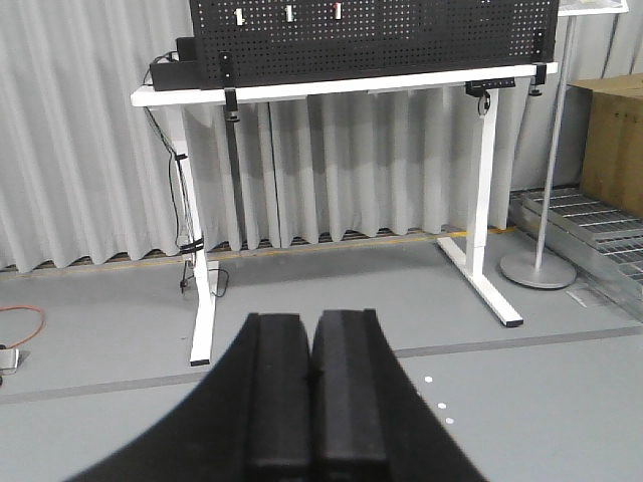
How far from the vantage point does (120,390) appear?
147.7 centimetres

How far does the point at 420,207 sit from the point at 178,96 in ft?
4.43

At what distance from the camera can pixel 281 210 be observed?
2171 mm

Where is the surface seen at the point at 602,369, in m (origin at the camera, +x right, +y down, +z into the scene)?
(0.848, 0.432, 1.447)

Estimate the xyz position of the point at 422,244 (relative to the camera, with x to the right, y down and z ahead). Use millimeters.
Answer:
(516, 112, 2262)

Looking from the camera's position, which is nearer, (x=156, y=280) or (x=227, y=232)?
(x=156, y=280)

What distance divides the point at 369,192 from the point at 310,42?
1.01m

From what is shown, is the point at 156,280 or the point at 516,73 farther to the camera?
the point at 156,280

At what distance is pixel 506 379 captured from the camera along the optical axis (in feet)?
4.69

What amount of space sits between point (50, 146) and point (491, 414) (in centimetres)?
188.0

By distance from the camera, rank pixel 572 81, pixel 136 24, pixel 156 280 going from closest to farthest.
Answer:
1. pixel 136 24
2. pixel 156 280
3. pixel 572 81

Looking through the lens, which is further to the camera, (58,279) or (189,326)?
(58,279)

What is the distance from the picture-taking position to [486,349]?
1.55 m

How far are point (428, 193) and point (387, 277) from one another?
49.6 cm

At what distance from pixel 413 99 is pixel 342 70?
0.84 meters

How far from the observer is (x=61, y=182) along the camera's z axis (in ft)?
6.90

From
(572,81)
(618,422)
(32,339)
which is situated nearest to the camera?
(618,422)

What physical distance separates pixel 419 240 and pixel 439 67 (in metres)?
1.07

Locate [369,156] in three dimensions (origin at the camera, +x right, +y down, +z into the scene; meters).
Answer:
(0.259, -0.277, 2.147)

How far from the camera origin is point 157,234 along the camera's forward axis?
2225 mm

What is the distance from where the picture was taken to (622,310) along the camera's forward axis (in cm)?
170.1

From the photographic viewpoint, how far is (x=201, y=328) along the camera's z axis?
171.4 centimetres

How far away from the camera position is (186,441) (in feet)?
0.23
